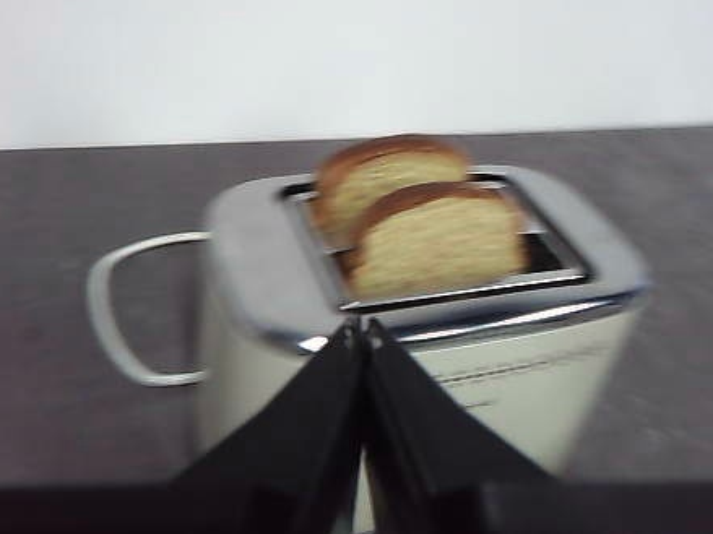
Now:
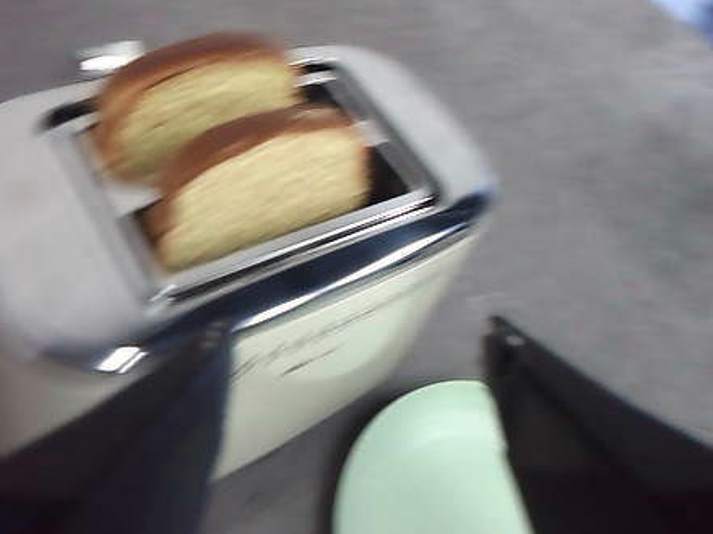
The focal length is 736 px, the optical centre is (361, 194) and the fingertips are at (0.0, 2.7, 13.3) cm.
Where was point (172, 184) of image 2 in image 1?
[363, 226]
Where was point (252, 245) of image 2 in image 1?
[423, 290]
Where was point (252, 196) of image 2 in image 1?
[425, 249]
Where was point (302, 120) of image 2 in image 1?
[467, 190]
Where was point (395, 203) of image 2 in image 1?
[548, 275]
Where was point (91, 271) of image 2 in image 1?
[300, 285]
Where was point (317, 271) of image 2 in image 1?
[475, 311]
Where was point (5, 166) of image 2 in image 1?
[248, 215]
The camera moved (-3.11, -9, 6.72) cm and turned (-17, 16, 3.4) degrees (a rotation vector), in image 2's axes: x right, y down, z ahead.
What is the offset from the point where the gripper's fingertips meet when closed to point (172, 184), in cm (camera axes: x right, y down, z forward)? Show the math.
Match in image 1: (363, 226)
Lens distortion: small
With the camera's turn undone = (363, 226) rotated by (17, -16, -3.4) degrees = (142, 5)
Disparity in y = 5 - 184 = -179 px
Pixels from centre = 5 - 194 = -189 px
Depth = (focal length * move down - pixels from centre * move ahead) / disparity = (736 * (-9) - (-189) * 6.72) / (-179) = (-6624 - (-1270.08)) / (-179) = -5353.92 / (-179) = 29.9 cm
Right of the camera = (x - centre x) * depth / focal length = (172 - 361) * 29.9 / 736 = -7.7 cm
Down from the camera = (y - centre y) * depth / focal length = (184 - 194) * 29.9 / 736 = -0.4 cm
Offset = (right, down, depth) - fingertips = (-7.7, -0.4, 29.9) - (0.0, 2.7, 13.3) = (-7.7, -3.1, 16.6) cm
Is that point where the fingertips would close? no
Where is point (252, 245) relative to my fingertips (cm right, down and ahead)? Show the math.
Match in image 1: (423, 290)
Lens distortion: small
With the camera's turn undone = (423, 290) rotated by (17, -16, -3.4) degrees = (213, 71)
Disparity in y = 71 - 245 = -174 px
Pixels from centre = 71 - 194 = -123 px
Depth = (focal length * move down - pixels from centre * move ahead) / disparity = (736 * (-9) - (-123) * 6.72) / (-174) = (-6624 - (-826.56)) / (-174) = -5797.44 / (-174) = 33.3 cm
Right of the camera = (x - centre x) * depth / focal length = (252 - 361) * 33.3 / 736 = -4.9 cm
Down from the camera = (y - centre y) * depth / focal length = (245 - 194) * 33.3 / 736 = 2.3 cm
Offset = (right, down, depth) - fingertips = (-4.9, 2.3, 33.3) - (0.0, 2.7, 13.3) = (-4.9, -0.4, 20.0) cm
Is that point where the fingertips would close? no
